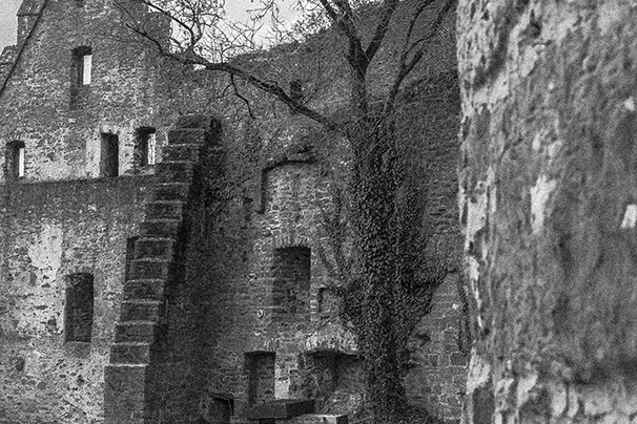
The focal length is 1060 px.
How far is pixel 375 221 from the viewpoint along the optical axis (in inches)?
614

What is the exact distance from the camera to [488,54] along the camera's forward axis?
132 cm

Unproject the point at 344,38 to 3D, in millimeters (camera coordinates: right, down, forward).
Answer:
(405, -2729, 16472)

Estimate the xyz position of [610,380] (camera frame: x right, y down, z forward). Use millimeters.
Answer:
(294, 170, 1076)

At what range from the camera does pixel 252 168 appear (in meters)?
17.7

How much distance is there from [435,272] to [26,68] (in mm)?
14270

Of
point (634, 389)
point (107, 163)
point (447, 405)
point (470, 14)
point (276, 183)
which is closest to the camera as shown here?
point (634, 389)

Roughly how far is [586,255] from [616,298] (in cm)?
6

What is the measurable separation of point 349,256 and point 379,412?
8.22 feet

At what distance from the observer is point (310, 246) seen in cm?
1697

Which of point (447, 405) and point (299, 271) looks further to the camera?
point (299, 271)

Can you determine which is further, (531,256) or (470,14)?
(470,14)

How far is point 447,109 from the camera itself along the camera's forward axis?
1560 centimetres

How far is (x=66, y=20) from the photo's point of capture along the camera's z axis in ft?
82.5

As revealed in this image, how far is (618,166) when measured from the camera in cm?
102

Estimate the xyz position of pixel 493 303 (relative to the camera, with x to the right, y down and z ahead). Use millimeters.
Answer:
(209, 110, 1269)

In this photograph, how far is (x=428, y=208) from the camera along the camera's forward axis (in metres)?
15.5

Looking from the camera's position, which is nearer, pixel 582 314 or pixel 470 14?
pixel 582 314

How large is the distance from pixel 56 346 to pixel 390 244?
711cm

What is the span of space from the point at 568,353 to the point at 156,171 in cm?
1683

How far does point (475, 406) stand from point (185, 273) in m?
15.6

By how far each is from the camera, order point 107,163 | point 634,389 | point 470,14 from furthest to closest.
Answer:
point 107,163
point 470,14
point 634,389

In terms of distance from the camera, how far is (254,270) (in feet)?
57.5
